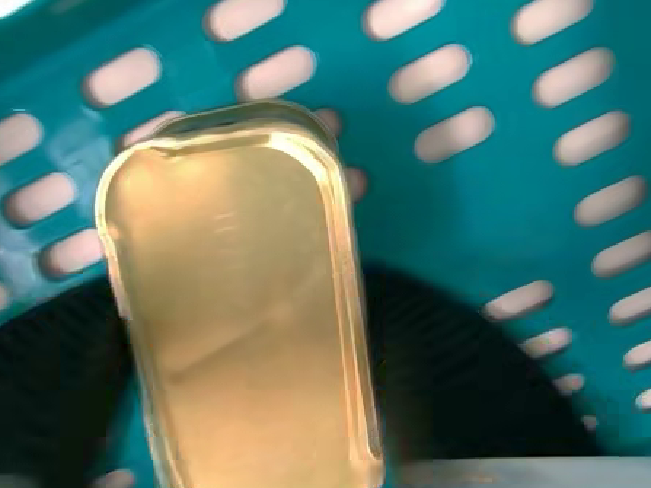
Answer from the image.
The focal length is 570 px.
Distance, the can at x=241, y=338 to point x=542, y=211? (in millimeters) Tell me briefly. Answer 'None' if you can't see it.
The can at x=241, y=338 and point x=542, y=211 sit about 101 mm from each other.

